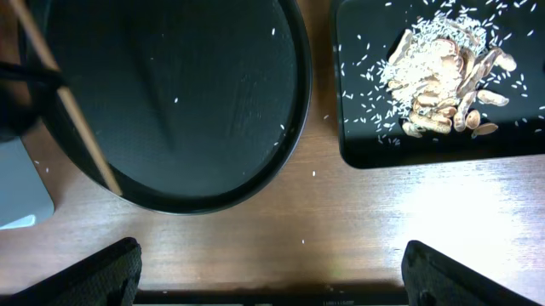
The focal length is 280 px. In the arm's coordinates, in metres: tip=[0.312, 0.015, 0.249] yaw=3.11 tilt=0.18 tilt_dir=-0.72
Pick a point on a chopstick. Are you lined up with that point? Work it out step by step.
Chopstick: at (23, 14)
Going straight down, the gripper lands at: (300, 119)
Gap right in the image ≈ -0.344 m
Gap up in the image ≈ 0.120 m
Image right, in the arm's axes = (cos(yaw), sin(yaw)) = (cos(3.11), sin(3.11)) = (-1.000, 0.032)
Image up, in the arm's axes = (-sin(yaw), cos(yaw)) = (-0.032, -1.000)
Move = gap right · image right + gap up · image up = -0.344 · (-1.000, 0.032) + 0.120 · (-0.032, -1.000) = (0.340, -0.131) m
New position = tip + move = (0.312, 0.015) + (0.340, -0.131) = (0.652, -0.116) m
Length of the move = √(0.340² + (-0.131)²) = 0.364 m
Lined up (within 0.02 m)? 0.364 ≥ 0.02, so no
